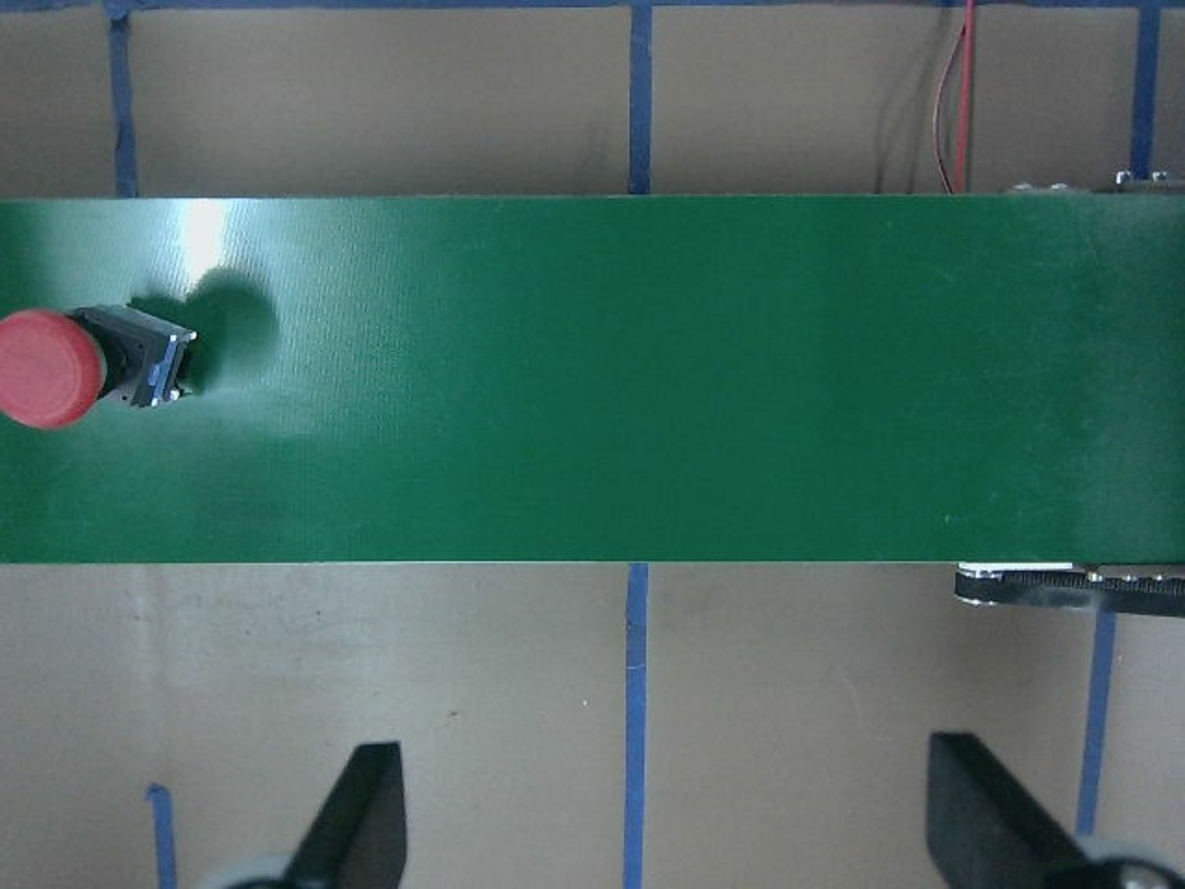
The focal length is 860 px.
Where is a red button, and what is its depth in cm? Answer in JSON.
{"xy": [50, 362], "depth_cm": 29.7}
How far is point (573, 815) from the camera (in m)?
0.451
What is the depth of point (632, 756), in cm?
44.6
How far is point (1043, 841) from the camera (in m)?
0.110
